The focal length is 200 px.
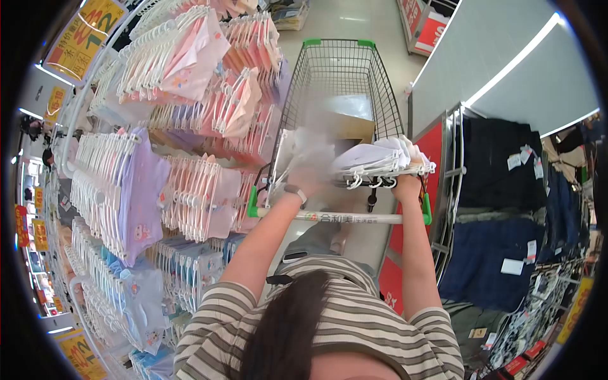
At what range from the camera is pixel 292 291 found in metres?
0.233

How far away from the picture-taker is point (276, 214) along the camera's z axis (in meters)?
0.444

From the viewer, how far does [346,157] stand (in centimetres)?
69.4

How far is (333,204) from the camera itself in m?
1.753

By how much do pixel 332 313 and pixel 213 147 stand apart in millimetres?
1033

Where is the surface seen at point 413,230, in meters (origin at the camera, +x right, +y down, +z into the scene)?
(0.254, 0.113, 0.426)

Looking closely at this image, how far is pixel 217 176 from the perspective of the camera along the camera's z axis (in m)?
0.604

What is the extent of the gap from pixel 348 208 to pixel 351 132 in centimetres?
85.6

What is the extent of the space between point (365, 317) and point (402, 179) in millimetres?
414

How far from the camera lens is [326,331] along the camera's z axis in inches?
7.35

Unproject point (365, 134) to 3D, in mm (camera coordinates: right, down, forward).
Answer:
(302, -279, 1026)

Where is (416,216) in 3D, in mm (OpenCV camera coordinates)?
(271, 81, 447)

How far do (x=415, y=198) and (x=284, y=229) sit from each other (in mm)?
354

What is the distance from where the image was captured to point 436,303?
27.0cm

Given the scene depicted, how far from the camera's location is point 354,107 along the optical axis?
1.030 m

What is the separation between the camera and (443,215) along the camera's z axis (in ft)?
2.107

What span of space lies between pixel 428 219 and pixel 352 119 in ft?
2.415
